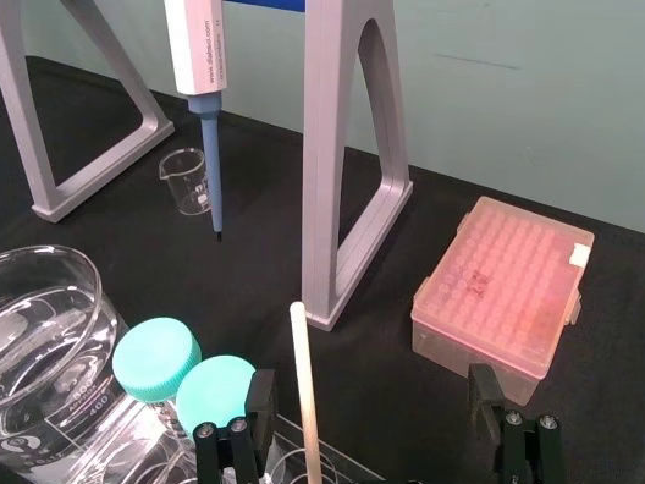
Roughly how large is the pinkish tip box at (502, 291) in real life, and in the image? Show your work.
Physical size ≈ 12.3 cm
Edges: (462, 374), (540, 216)
Size in the image = √((540 - 462)² + (374 - 216)²) = 176 px
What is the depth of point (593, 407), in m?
0.30
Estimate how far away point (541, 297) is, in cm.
29.6
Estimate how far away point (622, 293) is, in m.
0.35
